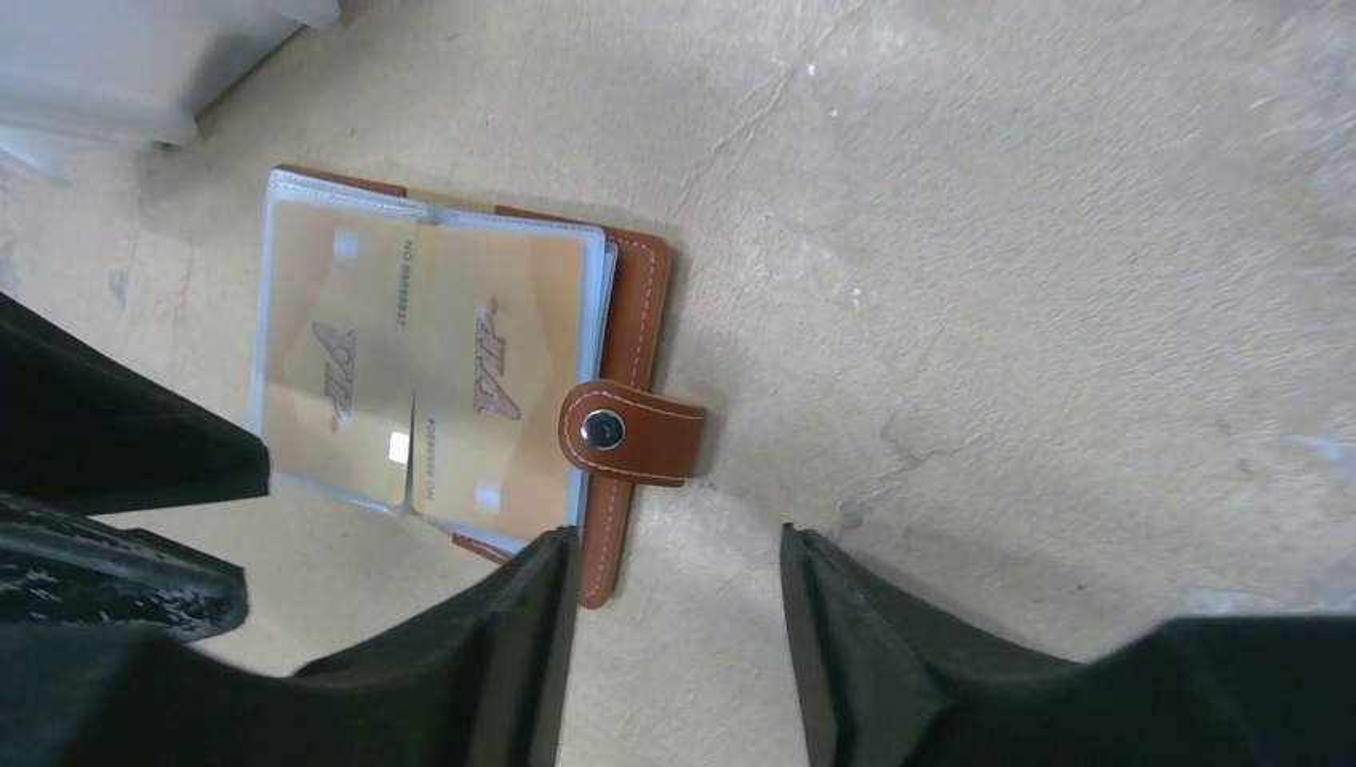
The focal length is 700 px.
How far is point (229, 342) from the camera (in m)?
0.27
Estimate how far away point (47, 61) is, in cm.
22.8
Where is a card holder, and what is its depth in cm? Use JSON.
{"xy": [629, 430], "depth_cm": 15.8}
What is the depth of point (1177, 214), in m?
0.13
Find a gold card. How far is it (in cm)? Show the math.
Location: (496, 302)
Edges: (484, 529), (502, 230)
Span in the image = sqrt((502 - 484)^2 + (529 - 230)^2) = 300 px
Physical span ≈ 8.4 cm
Distance from the camera = focal length * physical span / span in the image = 700 * 8.4 / 300 = 19.6 cm
